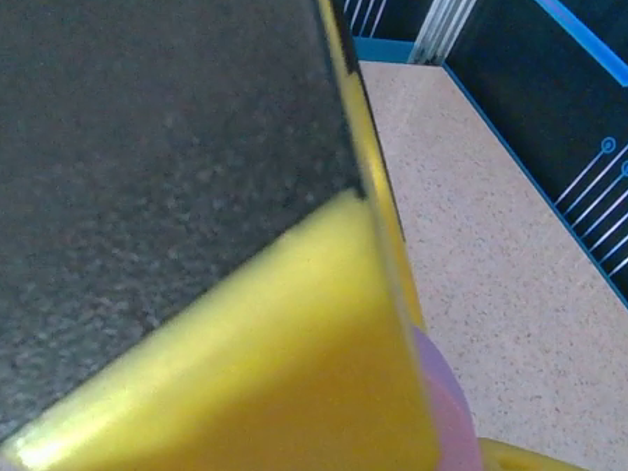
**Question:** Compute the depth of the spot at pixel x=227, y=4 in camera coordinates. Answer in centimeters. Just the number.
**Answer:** 4.3

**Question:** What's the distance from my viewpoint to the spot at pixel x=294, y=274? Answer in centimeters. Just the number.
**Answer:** 4.6

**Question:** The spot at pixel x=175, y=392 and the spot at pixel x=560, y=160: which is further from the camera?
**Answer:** spot at pixel x=560, y=160

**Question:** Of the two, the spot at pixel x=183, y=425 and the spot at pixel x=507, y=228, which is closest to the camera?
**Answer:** spot at pixel x=183, y=425

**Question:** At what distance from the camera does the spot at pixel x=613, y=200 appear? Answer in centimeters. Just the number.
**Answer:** 60.1

